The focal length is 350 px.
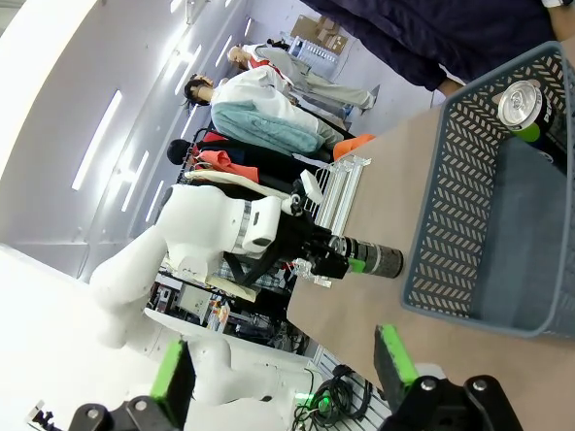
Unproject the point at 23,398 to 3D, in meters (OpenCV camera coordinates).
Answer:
(-1.092, 0.751, 1.010)

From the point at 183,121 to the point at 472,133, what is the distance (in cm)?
537.1

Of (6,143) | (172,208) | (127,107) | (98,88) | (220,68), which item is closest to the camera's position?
(172,208)

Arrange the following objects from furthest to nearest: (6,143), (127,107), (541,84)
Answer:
(127,107) > (6,143) > (541,84)

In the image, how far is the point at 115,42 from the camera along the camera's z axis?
282.8 cm

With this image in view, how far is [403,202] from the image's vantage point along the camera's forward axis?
72.2cm

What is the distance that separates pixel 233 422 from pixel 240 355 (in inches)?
33.57

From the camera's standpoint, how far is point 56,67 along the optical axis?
2170 millimetres

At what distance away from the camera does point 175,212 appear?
20.37 inches

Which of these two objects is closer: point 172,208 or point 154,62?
point 172,208

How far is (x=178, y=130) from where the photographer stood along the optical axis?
17.188 ft

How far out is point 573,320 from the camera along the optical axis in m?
0.225

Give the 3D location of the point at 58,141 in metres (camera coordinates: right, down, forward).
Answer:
(-2.004, -0.654, 2.582)

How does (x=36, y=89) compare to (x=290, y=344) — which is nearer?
(x=36, y=89)

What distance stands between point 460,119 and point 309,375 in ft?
2.906

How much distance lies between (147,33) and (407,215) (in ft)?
12.427

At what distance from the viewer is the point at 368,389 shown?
2.595 ft

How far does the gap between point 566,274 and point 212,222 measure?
456 millimetres

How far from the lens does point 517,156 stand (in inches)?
17.32

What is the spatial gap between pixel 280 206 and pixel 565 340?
42.4 centimetres

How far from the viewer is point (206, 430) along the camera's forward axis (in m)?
1.088

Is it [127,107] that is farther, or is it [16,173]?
[127,107]

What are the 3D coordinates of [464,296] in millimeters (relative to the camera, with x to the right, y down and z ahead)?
(242, 110, 430)
